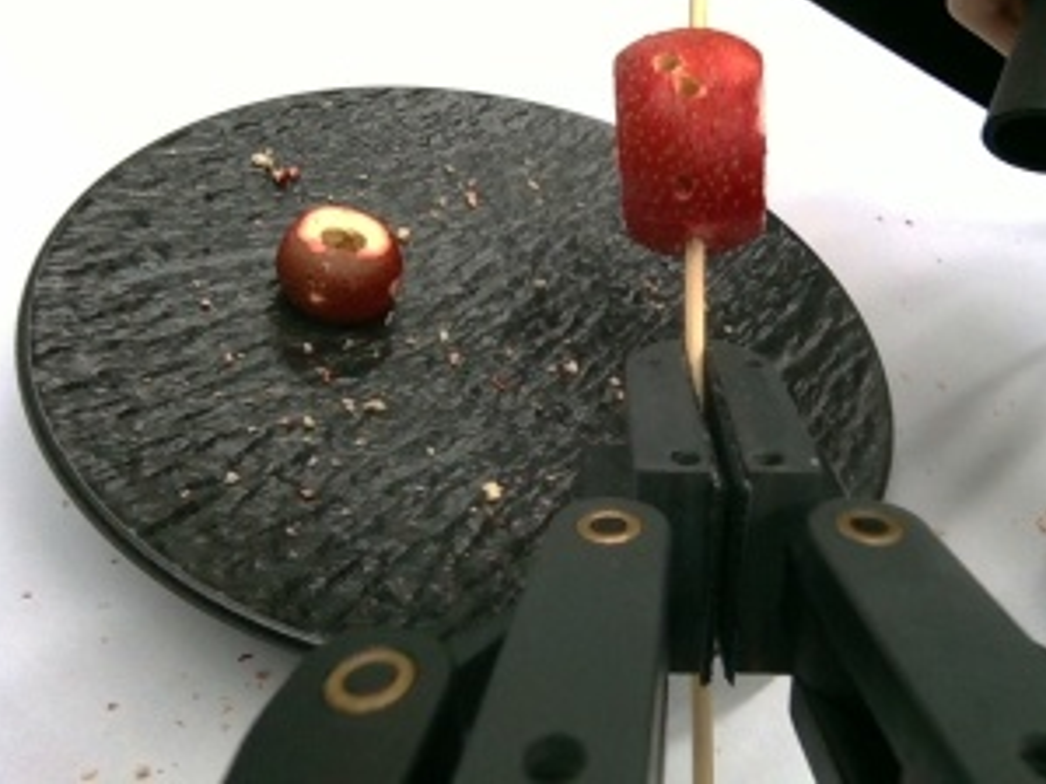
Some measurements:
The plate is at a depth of 6 inches.
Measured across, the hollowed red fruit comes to 1 inch.
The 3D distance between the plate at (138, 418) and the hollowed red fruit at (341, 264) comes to 2 inches.
